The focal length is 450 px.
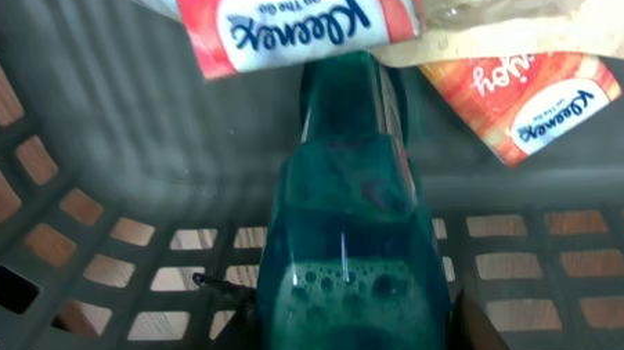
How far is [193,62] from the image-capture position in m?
0.194

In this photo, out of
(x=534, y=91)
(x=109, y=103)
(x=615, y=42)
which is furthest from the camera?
(x=109, y=103)

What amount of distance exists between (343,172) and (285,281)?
22 mm

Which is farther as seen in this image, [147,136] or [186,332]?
[147,136]

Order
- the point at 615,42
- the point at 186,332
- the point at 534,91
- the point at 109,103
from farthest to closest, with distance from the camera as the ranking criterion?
the point at 109,103, the point at 186,332, the point at 534,91, the point at 615,42

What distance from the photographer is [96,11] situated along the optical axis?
18.6cm

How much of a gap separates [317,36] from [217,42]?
0.022 metres

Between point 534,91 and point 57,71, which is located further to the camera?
point 57,71

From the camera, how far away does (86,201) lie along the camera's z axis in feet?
0.717

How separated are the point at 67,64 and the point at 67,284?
0.092 meters

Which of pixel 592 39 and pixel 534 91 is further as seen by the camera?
pixel 534 91

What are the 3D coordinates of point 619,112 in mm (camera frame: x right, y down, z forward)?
(135, -27, 182)

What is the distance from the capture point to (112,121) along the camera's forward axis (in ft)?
0.701

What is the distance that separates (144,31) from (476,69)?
0.132m

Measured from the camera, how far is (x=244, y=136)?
0.696 feet

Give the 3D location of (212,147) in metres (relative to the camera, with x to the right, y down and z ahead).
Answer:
(-0.046, -0.013, 0.217)

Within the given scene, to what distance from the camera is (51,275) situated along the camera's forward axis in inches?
7.72

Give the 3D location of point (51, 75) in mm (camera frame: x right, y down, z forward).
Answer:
(-109, -42, 200)

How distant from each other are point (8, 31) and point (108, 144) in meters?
0.059

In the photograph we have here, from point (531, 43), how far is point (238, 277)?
14.7 cm

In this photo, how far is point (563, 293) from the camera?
16.8cm

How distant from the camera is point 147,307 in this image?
0.195 meters

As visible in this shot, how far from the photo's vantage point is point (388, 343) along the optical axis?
0.069 meters
